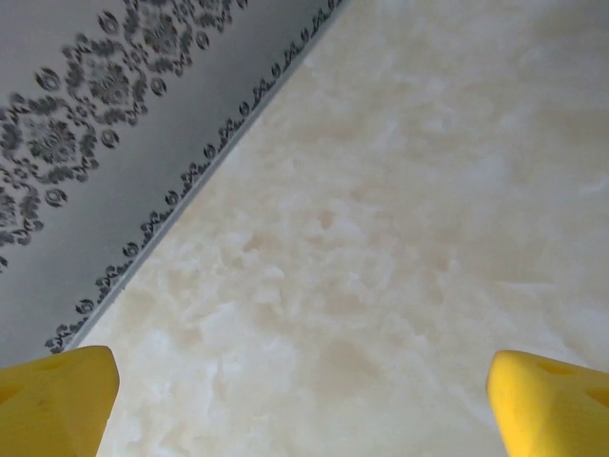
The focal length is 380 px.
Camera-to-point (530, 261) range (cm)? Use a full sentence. In camera coordinates, point (530, 261) has a depth of 16.8 cm.
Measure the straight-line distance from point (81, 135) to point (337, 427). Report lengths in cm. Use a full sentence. The segment joining point (81, 135) and point (337, 427) has a length of 25.6 cm.
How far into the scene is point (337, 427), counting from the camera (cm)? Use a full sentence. The photo places point (337, 427) at a depth of 16.0 cm.
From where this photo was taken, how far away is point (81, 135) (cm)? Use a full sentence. Looking through the camera, point (81, 135) is about 26.8 cm away.
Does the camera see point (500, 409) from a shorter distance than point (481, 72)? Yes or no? yes
